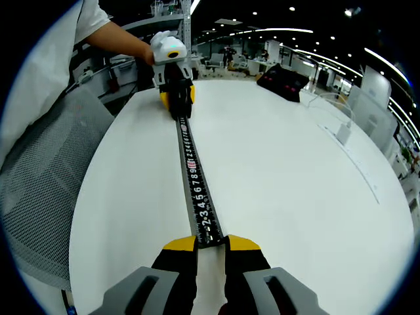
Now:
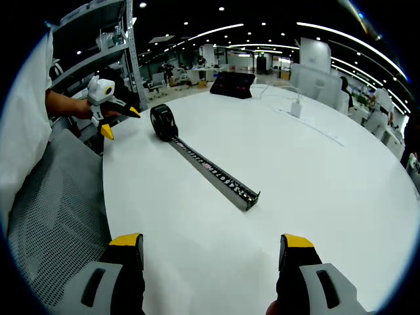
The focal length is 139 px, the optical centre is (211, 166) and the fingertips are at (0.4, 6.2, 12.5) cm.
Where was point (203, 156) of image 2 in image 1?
[196, 150]
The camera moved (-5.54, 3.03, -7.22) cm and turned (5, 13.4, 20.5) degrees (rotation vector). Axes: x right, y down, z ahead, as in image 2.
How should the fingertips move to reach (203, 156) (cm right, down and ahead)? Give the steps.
Match in image 1: (196, 150)
Lens distortion: small
Without the rotation = (196, 150) rotated by (-5, -13.4, -20.5) degrees = (160, 174)
Disparity in x = 160 - 203 = -43 px
Pixels from centre = 160 - 211 = -51 px
Depth = (focal length * move right - pixels from centre * move ahead) / disparity = (139 * (-5.54) - (-51) * (-7.22)) / (-43) = (-770.06 - 368.22) / (-43) = -1138.28 / (-43) = 26.5 cm
Right of the camera = (x - centre x) * depth / focal length = (203 - 211) * 26.5 / 139 = -1.5 cm
Down from the camera = (y - centre y) * depth / focal length = (156 - 166) * 26.5 / 139 = -1.9 cm
Offset = (right, down, depth) - fingertips = (-1.5, -1.9, 26.5) - (0.4, 6.2, 12.5) = (-1.9, -8.1, 14.0) cm
Between the fingers? no
